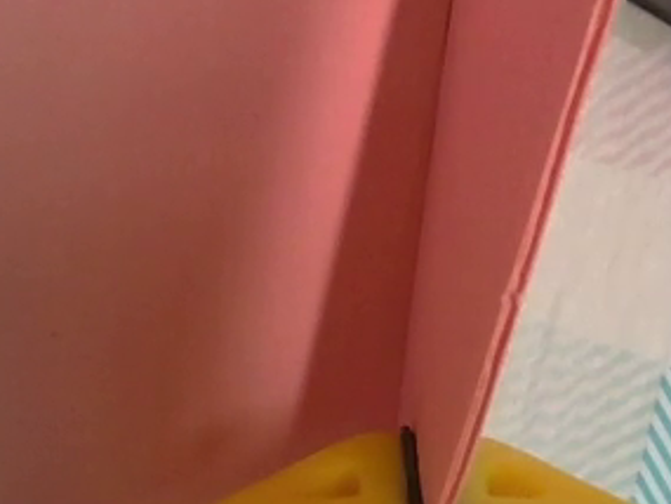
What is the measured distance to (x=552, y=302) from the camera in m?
0.285

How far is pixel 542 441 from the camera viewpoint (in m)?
0.312

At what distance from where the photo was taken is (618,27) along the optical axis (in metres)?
0.269

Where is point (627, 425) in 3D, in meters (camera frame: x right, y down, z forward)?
(0.130, 0.076, 0.411)

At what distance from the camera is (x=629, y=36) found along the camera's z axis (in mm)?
280

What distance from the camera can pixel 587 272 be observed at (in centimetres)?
30.7

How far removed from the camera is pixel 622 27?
0.271 metres

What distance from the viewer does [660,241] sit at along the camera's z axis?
37.8 centimetres

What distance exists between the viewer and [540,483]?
80mm

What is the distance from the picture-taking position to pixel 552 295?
283mm
